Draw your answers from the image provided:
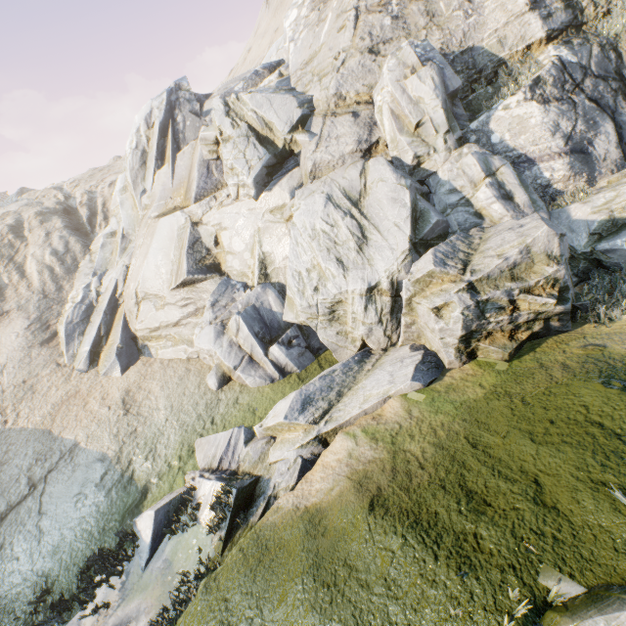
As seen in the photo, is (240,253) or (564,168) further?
(240,253)

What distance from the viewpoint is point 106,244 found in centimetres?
2022

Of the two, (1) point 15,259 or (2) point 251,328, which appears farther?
(1) point 15,259

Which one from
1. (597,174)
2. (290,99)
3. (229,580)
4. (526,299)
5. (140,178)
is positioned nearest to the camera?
(229,580)

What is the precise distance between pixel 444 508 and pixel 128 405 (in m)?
12.0

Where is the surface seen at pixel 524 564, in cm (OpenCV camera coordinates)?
(244, 290, 360)

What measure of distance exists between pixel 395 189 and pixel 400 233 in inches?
65.7

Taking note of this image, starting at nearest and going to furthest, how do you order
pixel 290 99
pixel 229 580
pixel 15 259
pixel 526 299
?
1. pixel 229 580
2. pixel 526 299
3. pixel 290 99
4. pixel 15 259

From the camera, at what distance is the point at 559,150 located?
8984 millimetres

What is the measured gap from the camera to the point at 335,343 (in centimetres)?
991

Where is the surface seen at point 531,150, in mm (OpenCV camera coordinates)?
(6526, -4862, 9344)

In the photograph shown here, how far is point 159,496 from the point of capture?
863 centimetres

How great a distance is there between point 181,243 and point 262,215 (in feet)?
14.7

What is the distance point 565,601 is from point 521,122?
11.3 m

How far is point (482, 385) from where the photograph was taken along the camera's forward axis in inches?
258

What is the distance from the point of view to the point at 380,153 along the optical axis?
11.4 metres

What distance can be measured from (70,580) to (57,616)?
0.76 meters

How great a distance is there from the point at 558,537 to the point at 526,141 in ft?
33.7

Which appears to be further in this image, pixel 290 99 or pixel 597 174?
pixel 290 99

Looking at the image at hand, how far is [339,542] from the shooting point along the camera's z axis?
5094mm

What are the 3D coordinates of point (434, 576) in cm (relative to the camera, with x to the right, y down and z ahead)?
(153, 332, 394)

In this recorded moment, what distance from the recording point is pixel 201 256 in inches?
556

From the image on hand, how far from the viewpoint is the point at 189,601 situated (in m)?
6.06
